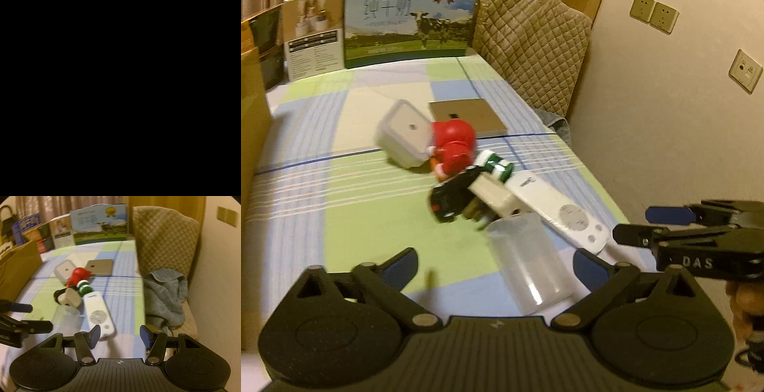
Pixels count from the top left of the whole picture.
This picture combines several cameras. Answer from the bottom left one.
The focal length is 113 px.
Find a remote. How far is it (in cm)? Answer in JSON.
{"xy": [99, 312], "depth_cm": 21.3}
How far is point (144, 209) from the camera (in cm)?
45.4
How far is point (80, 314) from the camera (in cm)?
22.9
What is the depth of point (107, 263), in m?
0.353
